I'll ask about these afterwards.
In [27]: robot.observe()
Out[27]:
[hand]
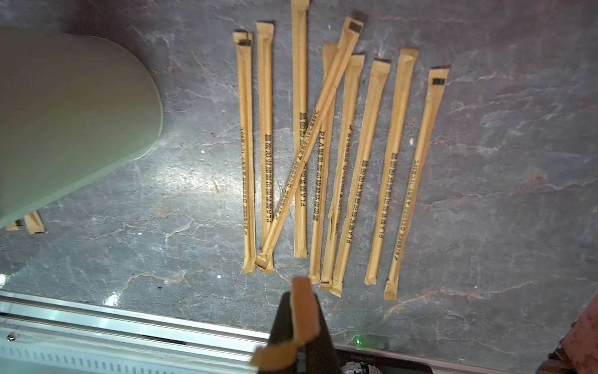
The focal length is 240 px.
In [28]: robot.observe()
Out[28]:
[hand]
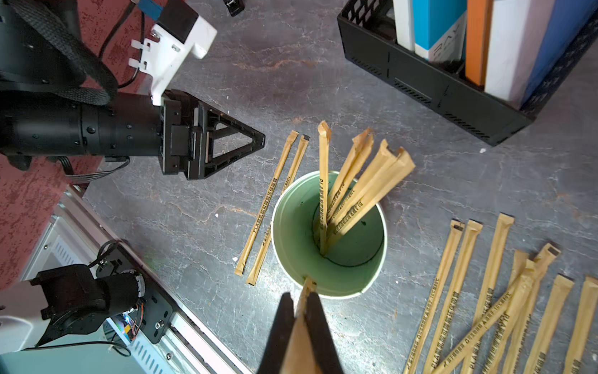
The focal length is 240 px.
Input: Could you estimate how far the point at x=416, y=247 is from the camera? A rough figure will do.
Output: Roughly 0.33 m from the viewpoint.
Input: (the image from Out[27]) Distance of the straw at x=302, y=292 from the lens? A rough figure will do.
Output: Roughly 0.09 m from the viewpoint.
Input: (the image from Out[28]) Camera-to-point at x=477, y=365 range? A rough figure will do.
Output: 0.30 m.
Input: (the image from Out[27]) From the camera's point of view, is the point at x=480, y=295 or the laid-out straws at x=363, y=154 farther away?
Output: Looks like the point at x=480, y=295.
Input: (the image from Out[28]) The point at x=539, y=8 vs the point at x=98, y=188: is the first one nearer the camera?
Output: Yep
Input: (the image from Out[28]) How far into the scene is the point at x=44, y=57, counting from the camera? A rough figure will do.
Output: Close to 0.16 m.
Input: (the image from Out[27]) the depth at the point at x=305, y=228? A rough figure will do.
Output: 0.27 m from the camera.
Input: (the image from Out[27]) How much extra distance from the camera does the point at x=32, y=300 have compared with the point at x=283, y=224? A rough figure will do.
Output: by 0.06 m
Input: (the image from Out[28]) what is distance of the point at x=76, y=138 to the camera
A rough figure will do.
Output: Close to 0.20 m.
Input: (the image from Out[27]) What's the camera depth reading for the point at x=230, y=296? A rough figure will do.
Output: 0.32 m.
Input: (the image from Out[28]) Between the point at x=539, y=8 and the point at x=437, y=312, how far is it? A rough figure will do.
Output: About 0.31 m.
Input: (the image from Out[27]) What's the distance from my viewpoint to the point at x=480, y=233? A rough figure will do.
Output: Looks like 0.27 m.
